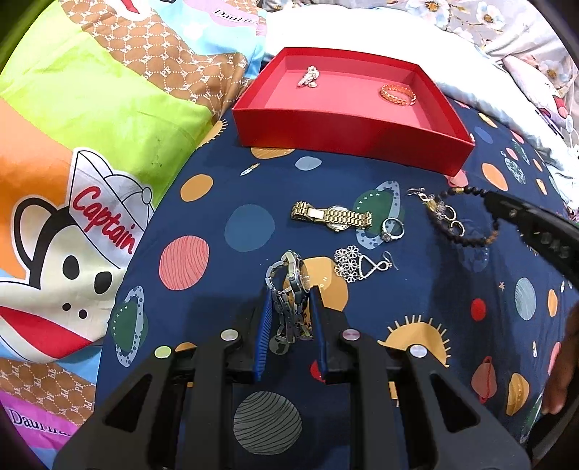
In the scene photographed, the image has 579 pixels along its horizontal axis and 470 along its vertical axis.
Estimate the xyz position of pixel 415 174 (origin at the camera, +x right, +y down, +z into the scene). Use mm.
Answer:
(127, -61, 193)

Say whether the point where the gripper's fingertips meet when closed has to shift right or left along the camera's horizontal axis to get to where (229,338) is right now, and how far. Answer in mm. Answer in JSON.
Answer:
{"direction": "left", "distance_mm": 22}

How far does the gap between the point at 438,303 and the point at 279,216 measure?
0.484ft

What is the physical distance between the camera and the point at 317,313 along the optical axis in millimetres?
94

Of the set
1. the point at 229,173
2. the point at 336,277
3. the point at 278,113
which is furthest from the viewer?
the point at 229,173

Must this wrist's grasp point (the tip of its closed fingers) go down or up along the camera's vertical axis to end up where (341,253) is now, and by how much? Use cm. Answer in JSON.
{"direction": "up", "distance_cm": 2.1}

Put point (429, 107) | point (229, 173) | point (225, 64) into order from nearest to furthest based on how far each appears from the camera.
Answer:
point (229, 173), point (429, 107), point (225, 64)

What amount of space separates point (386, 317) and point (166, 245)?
187 mm

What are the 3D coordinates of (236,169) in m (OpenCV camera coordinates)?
(-0.053, -0.065, 0.210)

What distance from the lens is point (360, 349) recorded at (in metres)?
0.07

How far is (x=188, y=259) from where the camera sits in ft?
0.55

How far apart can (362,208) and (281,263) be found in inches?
3.67

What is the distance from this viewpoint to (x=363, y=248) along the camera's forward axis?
164 millimetres

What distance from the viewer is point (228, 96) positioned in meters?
0.27

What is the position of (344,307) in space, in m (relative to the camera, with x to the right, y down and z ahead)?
(0.038, 0.050, 0.145)

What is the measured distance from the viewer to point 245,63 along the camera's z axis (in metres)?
0.26

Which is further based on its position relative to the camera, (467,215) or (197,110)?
(197,110)

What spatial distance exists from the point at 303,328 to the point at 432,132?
0.19 metres

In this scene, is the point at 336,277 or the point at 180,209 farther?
the point at 180,209

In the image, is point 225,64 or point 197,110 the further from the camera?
point 225,64

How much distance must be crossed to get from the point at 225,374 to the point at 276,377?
0.09 m

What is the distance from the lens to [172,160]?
0.667ft

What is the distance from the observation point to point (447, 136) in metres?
0.15

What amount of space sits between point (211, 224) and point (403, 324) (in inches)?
6.77

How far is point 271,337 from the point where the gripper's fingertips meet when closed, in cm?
3.7

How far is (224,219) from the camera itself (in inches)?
7.21

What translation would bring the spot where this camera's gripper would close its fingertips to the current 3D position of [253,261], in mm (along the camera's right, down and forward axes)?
(-27, -15, 34)
